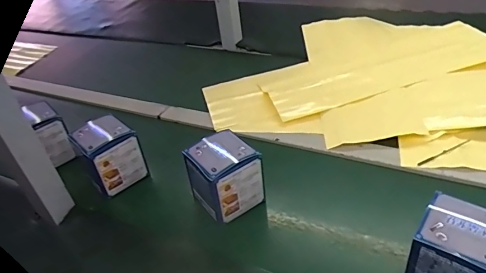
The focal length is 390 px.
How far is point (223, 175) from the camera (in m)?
0.527
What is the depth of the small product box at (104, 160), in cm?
63.3
